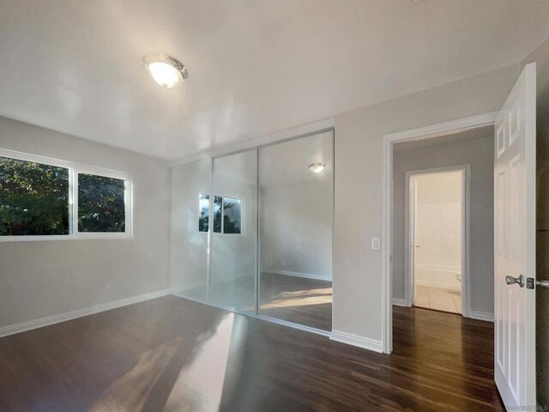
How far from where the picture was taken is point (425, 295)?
4430 mm

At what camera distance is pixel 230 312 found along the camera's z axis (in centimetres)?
364

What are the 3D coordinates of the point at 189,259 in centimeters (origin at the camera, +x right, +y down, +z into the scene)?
(-159, 100, 443)

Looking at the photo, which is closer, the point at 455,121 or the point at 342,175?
the point at 455,121

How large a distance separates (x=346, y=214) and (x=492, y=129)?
2.30 m

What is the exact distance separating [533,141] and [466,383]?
1.93 metres

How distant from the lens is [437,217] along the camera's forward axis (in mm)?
5871

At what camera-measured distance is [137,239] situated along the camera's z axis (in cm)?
417

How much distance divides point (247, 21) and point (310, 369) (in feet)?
9.07

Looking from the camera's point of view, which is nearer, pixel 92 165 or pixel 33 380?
pixel 33 380

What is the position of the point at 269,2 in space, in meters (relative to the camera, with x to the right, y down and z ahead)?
(-0.03, -1.18, 1.38)

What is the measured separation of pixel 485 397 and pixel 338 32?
2.87 m

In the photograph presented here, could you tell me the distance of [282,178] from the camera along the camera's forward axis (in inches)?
138

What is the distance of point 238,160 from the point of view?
12.6ft

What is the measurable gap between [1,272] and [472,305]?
6056 millimetres

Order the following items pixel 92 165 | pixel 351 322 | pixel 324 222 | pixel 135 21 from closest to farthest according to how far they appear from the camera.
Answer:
pixel 135 21 < pixel 351 322 < pixel 324 222 < pixel 92 165

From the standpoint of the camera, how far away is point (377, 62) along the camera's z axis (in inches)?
74.6

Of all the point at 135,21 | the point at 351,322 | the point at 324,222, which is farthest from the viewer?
the point at 324,222

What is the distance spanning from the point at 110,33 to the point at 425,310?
488cm

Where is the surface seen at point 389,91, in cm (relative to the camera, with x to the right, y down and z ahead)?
(112, -111, 231)

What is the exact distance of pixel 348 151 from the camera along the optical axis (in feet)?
8.87

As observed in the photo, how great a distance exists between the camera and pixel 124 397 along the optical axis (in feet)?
5.93

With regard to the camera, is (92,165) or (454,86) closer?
(454,86)
